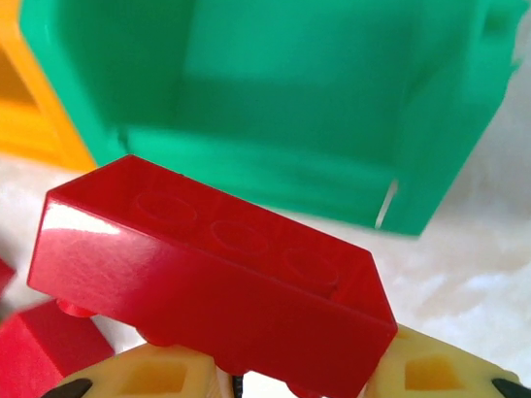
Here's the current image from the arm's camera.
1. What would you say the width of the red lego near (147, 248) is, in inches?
Maybe 1.1 inches.
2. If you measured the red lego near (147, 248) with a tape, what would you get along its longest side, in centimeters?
Roughly 5.7 centimeters at its longest.
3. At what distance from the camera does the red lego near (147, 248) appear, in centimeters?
About 5.7 centimeters from the camera.
